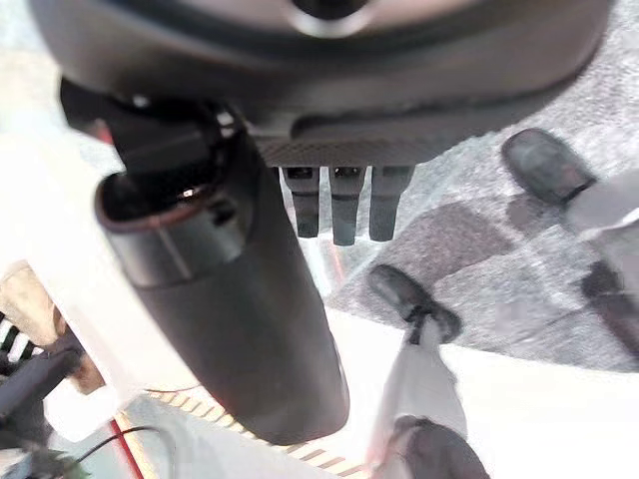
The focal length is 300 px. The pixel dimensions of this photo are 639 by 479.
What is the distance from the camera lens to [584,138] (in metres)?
0.47

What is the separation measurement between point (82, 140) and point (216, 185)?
1.349ft

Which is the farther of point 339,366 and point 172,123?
point 339,366

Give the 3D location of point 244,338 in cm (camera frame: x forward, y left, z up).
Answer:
(8.1, 2.0, -2.4)

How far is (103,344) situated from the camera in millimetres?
298

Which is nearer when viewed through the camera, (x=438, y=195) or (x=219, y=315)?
(x=219, y=315)

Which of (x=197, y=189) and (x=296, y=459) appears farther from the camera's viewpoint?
(x=296, y=459)

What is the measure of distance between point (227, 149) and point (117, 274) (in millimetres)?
347

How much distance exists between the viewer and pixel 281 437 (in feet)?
0.35

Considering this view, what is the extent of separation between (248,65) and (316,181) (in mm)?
64

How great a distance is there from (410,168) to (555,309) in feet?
1.97

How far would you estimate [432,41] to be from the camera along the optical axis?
44 mm

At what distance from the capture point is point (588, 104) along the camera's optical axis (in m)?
0.45

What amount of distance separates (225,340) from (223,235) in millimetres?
28

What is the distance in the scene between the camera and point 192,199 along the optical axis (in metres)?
0.07

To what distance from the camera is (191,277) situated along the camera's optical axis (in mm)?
67

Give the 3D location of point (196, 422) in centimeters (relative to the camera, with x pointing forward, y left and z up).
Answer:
(122.7, 49.9, -71.0)

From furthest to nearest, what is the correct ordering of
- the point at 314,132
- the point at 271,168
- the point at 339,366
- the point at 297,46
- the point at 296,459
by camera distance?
the point at 296,459
the point at 339,366
the point at 271,168
the point at 314,132
the point at 297,46

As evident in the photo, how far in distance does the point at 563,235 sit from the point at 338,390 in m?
0.56

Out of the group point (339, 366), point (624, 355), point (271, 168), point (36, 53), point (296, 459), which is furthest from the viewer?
point (296, 459)

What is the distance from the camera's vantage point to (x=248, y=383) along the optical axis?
0.09m

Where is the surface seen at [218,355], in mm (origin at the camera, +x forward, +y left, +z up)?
(80, 27, -28)

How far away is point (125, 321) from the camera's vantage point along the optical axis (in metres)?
0.32
